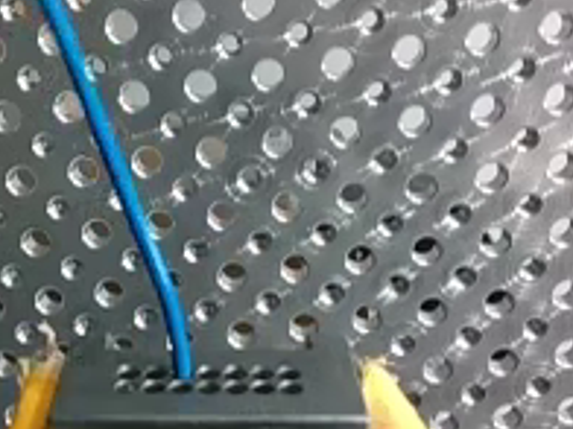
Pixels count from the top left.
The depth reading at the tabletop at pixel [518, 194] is 10.7in.
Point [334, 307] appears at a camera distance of 11.0in.
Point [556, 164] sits 10.7in from the camera.
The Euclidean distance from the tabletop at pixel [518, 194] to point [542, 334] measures 1.8in.
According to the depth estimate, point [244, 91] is 10.3in from the camera.
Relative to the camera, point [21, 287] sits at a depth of 10.9in.
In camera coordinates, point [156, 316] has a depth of 11.0in.
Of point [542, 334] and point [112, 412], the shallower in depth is point [112, 412].
